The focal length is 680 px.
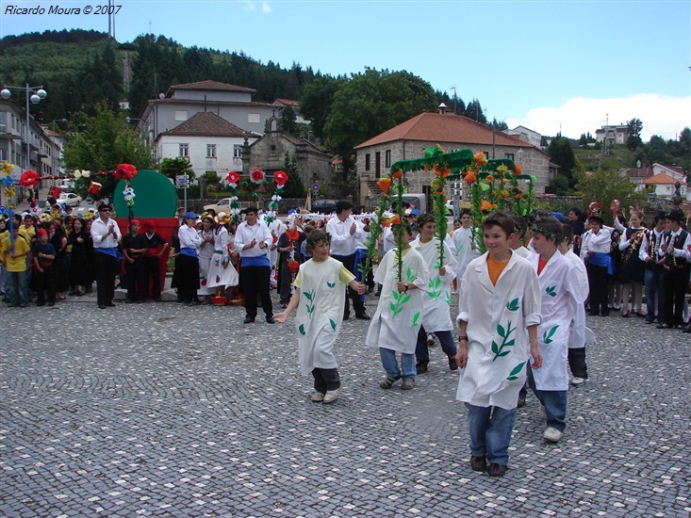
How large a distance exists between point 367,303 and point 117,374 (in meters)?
7.09

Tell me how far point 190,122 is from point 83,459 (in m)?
71.6

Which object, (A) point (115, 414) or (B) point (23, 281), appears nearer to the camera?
(A) point (115, 414)

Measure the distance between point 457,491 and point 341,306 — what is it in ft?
9.24

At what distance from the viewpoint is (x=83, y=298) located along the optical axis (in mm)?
14922

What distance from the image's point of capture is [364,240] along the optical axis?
14805mm

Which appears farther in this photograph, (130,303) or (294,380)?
(130,303)

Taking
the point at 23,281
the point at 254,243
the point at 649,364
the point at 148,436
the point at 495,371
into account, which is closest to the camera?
the point at 495,371

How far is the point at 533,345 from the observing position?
4.93m

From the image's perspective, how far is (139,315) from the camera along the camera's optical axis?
1286 centimetres

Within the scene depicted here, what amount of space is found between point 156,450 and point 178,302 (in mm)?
9408

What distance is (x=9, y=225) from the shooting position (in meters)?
13.9

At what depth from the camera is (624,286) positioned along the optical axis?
12969mm

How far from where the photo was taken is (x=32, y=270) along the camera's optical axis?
1451 centimetres

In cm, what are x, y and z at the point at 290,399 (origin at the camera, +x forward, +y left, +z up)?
(700, 56, -145)

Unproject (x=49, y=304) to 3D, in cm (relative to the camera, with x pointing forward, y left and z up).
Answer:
(1394, 609, -94)

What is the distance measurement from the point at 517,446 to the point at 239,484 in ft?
7.50

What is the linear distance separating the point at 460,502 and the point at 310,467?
1197 mm

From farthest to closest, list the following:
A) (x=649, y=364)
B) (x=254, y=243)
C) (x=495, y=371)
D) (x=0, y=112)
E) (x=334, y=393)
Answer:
1. (x=0, y=112)
2. (x=254, y=243)
3. (x=649, y=364)
4. (x=334, y=393)
5. (x=495, y=371)

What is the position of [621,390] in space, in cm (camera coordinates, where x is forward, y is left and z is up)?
(737, -300, -143)

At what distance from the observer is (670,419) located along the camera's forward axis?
6.25m

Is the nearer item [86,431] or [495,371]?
[495,371]

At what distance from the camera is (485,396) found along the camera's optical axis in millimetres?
4777
